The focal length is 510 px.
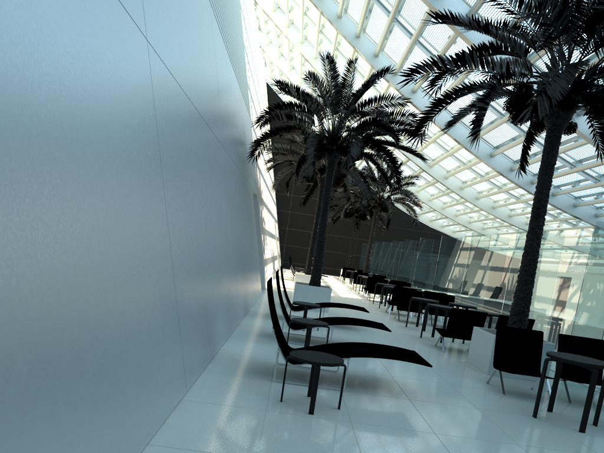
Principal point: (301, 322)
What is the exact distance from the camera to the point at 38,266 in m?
2.36

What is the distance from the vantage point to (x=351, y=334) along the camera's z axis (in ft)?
34.7

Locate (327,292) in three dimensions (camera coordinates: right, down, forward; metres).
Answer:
(0.69, -0.79, 13.81)

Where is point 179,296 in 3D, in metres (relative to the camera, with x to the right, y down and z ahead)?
(-1.21, -0.25, 5.08)

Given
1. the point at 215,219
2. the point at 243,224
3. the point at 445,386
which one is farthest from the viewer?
the point at 243,224

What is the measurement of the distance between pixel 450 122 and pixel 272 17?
59.9 feet

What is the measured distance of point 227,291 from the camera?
8.58m

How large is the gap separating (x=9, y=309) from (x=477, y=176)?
23.4 m

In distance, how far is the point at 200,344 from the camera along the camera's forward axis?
5939mm

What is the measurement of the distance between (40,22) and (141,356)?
2.13 meters

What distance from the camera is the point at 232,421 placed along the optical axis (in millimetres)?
4479

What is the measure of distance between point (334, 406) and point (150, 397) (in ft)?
6.92

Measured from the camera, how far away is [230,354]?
7075 millimetres

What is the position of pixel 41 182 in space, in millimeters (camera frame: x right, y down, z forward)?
(-1246, -668, 2461)

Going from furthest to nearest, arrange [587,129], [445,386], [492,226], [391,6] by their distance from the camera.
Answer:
[492,226]
[391,6]
[587,129]
[445,386]

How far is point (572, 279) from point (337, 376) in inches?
212

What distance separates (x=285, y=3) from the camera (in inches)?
878

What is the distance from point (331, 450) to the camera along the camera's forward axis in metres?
4.14

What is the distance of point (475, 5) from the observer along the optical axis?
1250 centimetres

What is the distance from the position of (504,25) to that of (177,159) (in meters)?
6.98

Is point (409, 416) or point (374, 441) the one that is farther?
point (409, 416)

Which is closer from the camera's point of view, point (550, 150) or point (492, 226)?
point (550, 150)

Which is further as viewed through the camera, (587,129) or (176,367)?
(587,129)
